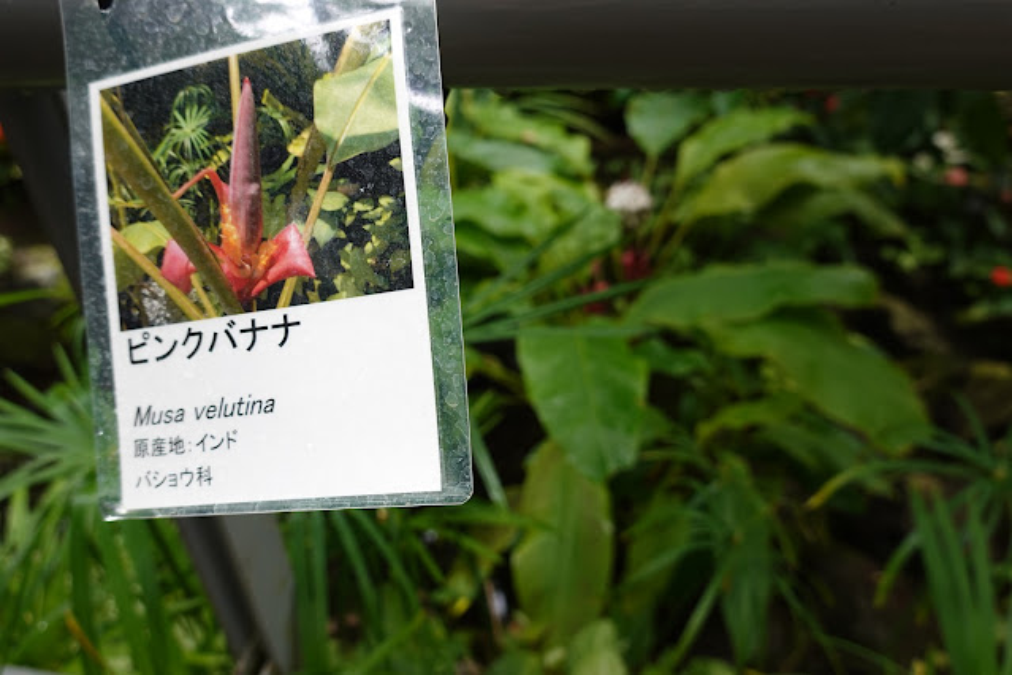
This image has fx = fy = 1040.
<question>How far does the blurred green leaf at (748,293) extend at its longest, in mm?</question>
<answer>270</answer>
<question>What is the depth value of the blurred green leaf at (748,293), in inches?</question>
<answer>45.3</answer>
